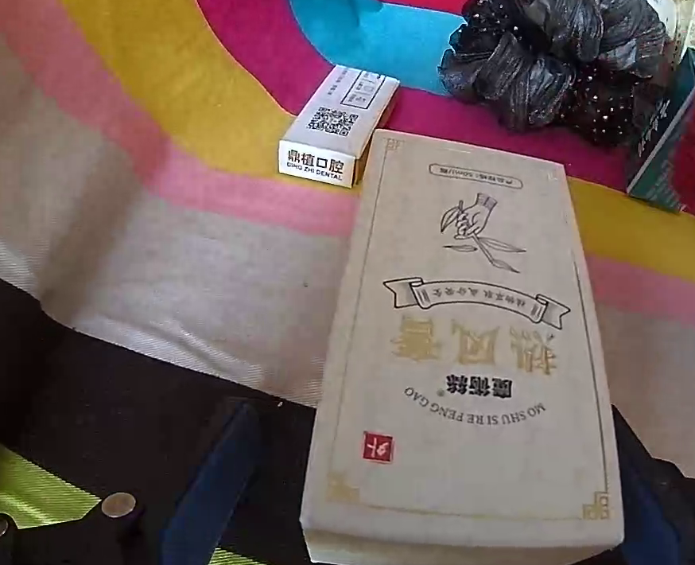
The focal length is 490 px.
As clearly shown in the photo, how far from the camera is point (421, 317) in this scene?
10.5cm

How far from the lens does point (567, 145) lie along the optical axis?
0.693 ft

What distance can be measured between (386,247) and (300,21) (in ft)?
0.494

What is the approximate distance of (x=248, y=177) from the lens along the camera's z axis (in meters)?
0.188

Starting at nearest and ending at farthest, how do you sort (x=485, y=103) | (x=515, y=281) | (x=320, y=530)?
(x=320, y=530), (x=515, y=281), (x=485, y=103)

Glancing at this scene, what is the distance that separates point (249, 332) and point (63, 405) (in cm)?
6.4

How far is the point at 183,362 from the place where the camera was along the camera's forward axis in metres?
0.139

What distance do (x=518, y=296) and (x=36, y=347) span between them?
5.38 inches

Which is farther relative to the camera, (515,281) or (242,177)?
(242,177)

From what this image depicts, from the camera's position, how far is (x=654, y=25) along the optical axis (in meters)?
0.158

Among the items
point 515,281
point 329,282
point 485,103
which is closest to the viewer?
point 515,281

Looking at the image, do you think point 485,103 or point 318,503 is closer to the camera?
point 318,503

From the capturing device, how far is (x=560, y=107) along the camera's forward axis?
0.201 metres

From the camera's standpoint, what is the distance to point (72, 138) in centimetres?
13.7

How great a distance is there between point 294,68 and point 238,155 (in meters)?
0.055

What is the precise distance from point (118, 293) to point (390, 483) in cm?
11.4

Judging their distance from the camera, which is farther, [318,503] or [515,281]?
[515,281]

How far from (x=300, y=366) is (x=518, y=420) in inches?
2.72

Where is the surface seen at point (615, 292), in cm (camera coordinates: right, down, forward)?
(9.7, 0.4, 15.9)

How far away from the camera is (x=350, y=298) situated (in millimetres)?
109

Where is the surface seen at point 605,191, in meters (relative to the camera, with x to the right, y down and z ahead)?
(0.113, -0.040, 0.192)

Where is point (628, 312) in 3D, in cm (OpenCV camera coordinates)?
(9.9, 1.1, 15.4)

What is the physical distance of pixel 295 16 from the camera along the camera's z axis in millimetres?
206
